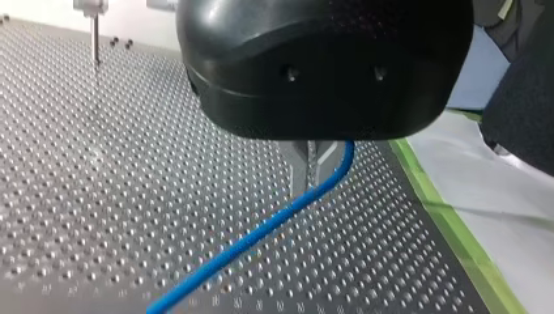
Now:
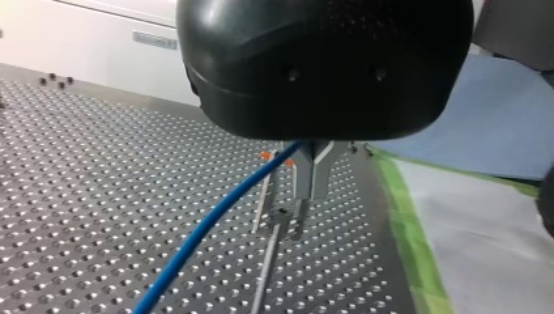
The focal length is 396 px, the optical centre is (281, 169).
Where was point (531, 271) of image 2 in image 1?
[476, 163]
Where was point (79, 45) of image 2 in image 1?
hidden
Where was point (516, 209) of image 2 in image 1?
[466, 129]
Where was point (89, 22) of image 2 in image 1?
out of view
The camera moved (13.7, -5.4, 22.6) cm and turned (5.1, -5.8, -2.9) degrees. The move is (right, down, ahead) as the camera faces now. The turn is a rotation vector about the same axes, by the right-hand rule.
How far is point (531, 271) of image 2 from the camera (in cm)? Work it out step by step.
Same point in image 1: (476, 163)
Lens distortion: small
Without the rotation = (476, 163) rotated by (-5.1, 5.8, 2.9) degrees = (529, 211)
Parallax in y = 211 - 271 = -60 px
Pixels from centre = 211 - 169 = 42 px
Depth = (focal length · move down - pixels from centre · move ahead) / parallax = (396 · (-5.4) - 42 · 22.6) / (-60) = (-2138.4 - 949.2) / (-60) = -3087.6 / (-60) = 51.5 cm
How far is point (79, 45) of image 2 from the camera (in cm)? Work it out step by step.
Same point in image 1: hidden, so can't triangulate
Depth by eye ≈ 107.9 cm
